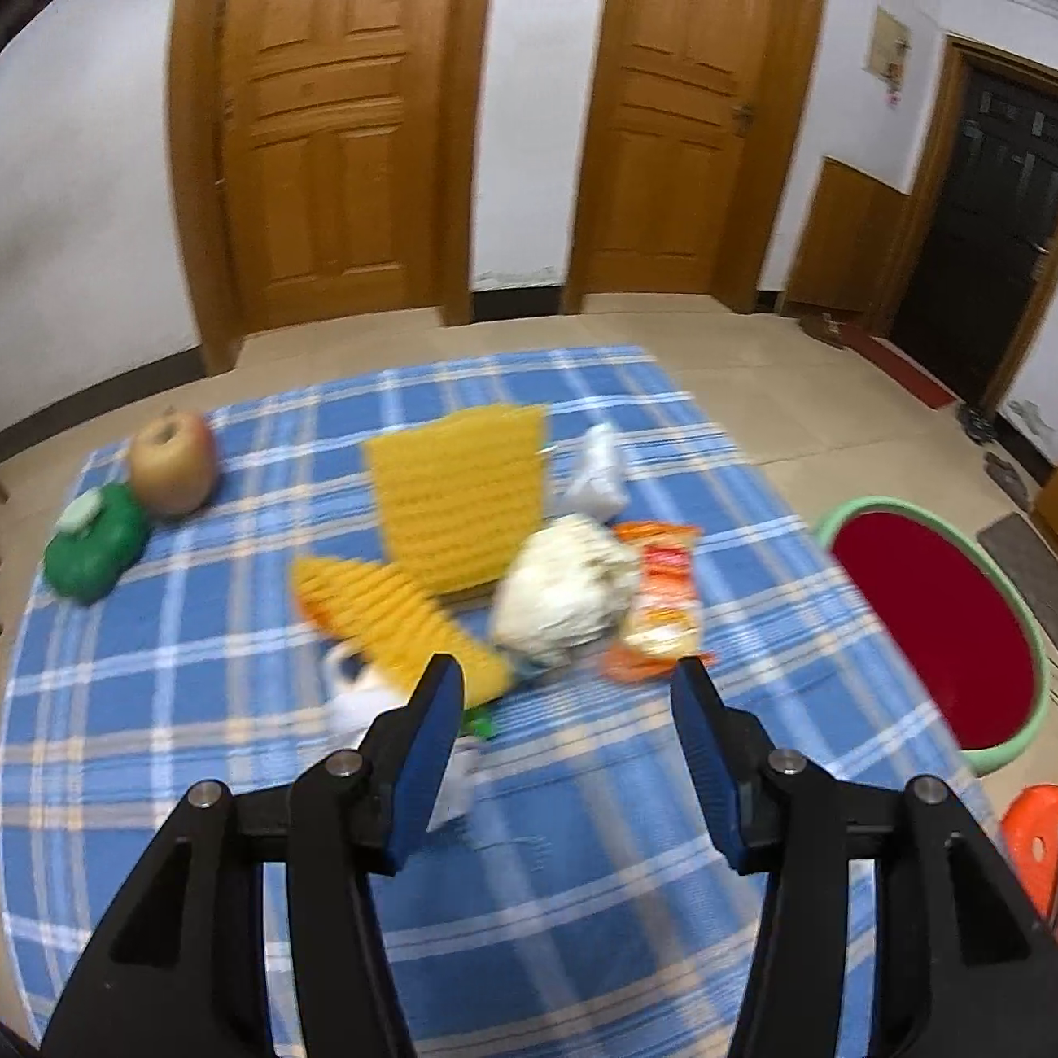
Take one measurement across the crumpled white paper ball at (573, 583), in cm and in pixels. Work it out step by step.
Physical span ≈ 6.8 cm
Endpoints: (522, 664), (609, 529)
Span in pixels = √((609 - 522)² + (664 - 529)²) = 161 px
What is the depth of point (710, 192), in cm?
178.4
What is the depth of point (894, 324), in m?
2.30
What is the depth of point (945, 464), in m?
1.49
